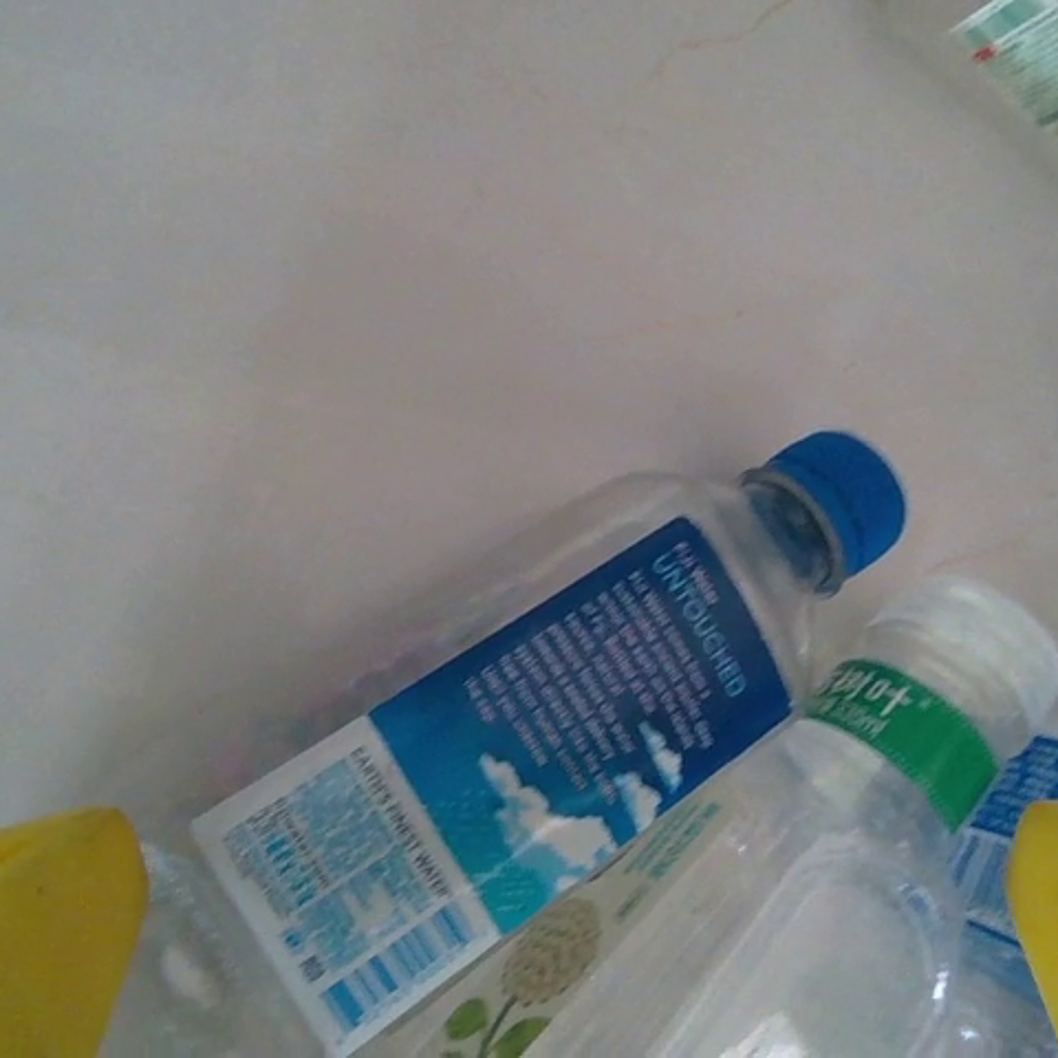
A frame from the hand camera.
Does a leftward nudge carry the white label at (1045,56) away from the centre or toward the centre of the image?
toward the centre
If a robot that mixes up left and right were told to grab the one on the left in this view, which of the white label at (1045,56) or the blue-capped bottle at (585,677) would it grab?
the white label
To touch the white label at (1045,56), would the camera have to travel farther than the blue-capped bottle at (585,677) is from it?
yes
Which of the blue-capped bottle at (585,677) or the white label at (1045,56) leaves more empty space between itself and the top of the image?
the blue-capped bottle
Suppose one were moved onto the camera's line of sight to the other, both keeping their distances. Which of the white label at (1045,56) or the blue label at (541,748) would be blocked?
the white label
